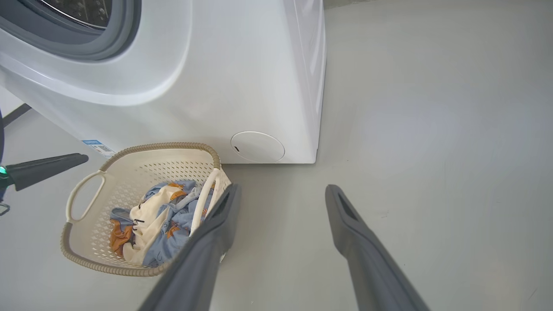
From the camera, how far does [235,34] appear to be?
0.741 feet

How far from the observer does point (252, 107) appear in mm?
316

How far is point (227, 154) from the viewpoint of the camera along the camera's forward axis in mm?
444

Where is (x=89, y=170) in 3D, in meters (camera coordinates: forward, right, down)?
(0.651, -0.578, 0.049)

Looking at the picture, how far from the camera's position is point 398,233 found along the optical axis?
0.329m

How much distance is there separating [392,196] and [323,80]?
12.02 inches

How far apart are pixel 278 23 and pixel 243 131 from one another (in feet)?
0.632

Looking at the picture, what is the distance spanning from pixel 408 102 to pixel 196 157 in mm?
461

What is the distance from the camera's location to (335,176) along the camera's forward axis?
413 millimetres

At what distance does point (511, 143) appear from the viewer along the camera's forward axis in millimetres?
353

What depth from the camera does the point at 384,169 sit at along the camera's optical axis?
15.47 inches

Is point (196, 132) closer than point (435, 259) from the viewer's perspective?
No

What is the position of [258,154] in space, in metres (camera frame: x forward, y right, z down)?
(0.424, -0.034, 0.000)

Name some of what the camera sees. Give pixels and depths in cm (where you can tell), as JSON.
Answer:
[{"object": "grey floor", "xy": [432, 130], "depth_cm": 41.2}, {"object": "white washing machine", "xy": [224, 87], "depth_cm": 29.2}, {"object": "cream basket", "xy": [87, 190]}, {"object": "clothes", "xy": [160, 216], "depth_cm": 39.7}, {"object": "blue label sticker", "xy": [100, 148], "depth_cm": 54.2}]

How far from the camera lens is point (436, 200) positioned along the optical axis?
34.0 centimetres

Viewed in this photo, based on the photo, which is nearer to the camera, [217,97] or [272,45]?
[272,45]

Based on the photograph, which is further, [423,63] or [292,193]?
[423,63]

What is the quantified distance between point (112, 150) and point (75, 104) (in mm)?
172
